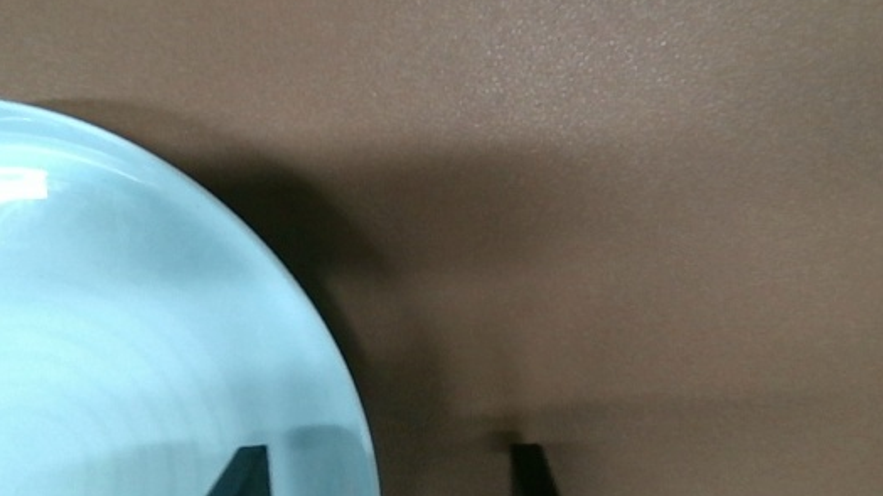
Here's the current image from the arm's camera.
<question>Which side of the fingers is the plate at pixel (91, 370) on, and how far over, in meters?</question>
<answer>Left 0.073 metres.</answer>
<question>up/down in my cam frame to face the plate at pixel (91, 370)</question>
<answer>Up.</answer>
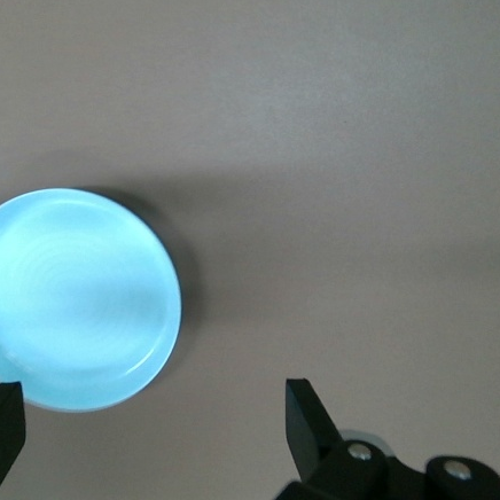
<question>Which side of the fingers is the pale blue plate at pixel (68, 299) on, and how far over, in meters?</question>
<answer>Left 0.085 metres.</answer>
